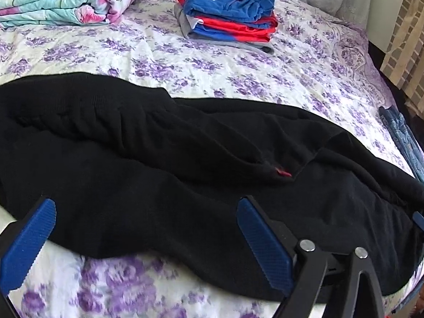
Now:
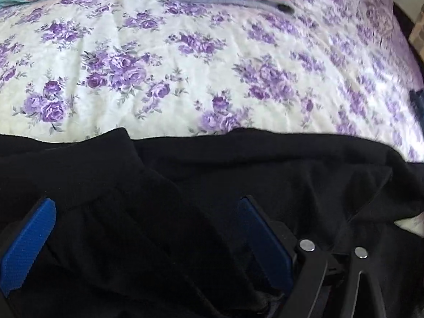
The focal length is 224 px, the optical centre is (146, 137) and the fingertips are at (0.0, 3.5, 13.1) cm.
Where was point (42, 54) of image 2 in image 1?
[104, 54]
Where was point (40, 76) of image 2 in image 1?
[105, 64]
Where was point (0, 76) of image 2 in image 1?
[73, 60]
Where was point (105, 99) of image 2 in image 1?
[148, 83]
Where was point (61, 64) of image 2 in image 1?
[117, 61]
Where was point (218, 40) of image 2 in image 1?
[217, 63]
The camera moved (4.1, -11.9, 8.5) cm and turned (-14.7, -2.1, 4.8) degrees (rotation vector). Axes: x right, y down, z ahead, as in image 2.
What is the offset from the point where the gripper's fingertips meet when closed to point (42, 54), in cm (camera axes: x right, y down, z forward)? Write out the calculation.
Match in image 1: (104, 54)
Lens distortion: large, but it has little effect on this depth
With the camera's turn undone = (104, 54) rotated by (14.7, 2.1, -4.8) degrees = (97, -15)
Shift in y = -15 - 54 = -69 px
Pixels from centre = -15 - 137 = -152 px
Depth = (focal length * move down - pixels from centre * move ahead) / shift = (224 * (-11.9) - (-152) * 8.5) / (-69) = (-2665.6 - (-1292)) / (-69) = -1373.6 / (-69) = 19.9 cm
Right of the camera: about -10.5 cm
Down from the camera: about -8.4 cm
Offset = (right, down, depth) - fingertips = (-10.5, -8.4, 19.9) - (0.0, 3.5, 13.1) = (-10.5, -11.9, 6.8) cm
Is that point where the fingertips would close? no
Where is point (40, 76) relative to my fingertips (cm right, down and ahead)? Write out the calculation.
Match in image 1: (105, 64)
Lens distortion: large, but it has little effect on this depth
With the camera's turn undone = (105, 64) rotated by (14.7, 2.1, -4.8) degrees = (100, -2)
Shift in y = -2 - 76 = -78 px
Pixels from centre = -2 - 137 = -139 px
Depth = (focal length * move down - pixels from centre * move ahead) / shift = (224 * (-11.9) - (-139) * 8.5) / (-78) = (-2665.6 - (-1181.5)) / (-78) = -1484.1 / (-78) = 19.0 cm
Right of the camera: about -10.0 cm
Down from the camera: about -5.7 cm
Offset = (right, down, depth) - fingertips = (-10.0, -5.7, 19.0) - (0.0, 3.5, 13.1) = (-10.0, -9.2, 5.9) cm
Is that point where the fingertips would close? no
